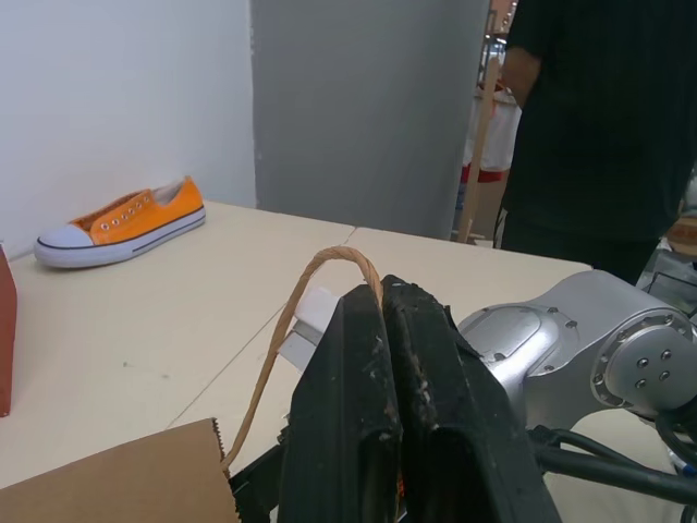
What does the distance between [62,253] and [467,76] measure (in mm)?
858

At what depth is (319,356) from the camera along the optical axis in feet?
0.23

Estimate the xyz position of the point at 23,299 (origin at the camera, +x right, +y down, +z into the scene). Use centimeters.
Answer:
(-36.9, 4.0, 48.3)

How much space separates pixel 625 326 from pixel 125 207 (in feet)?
1.96

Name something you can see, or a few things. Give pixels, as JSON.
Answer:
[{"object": "handle", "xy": [269, 361]}]

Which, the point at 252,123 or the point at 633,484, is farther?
the point at 252,123

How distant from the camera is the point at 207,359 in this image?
41.0cm

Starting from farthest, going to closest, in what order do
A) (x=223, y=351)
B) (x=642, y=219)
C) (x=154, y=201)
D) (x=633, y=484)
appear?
(x=642, y=219) → (x=154, y=201) → (x=223, y=351) → (x=633, y=484)

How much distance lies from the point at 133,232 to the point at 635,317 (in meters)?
0.58

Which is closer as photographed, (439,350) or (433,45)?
(439,350)

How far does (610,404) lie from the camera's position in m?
0.20

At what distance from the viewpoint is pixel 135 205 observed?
60.3 centimetres

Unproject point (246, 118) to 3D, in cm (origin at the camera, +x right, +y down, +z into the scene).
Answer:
(-23.0, -33.0, 96.8)

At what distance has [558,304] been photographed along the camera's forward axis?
212 millimetres

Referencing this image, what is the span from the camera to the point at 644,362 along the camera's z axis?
0.627ft

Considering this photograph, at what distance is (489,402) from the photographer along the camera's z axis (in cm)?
6.1

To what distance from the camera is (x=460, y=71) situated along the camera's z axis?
0.95 metres

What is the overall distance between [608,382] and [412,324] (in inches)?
6.46
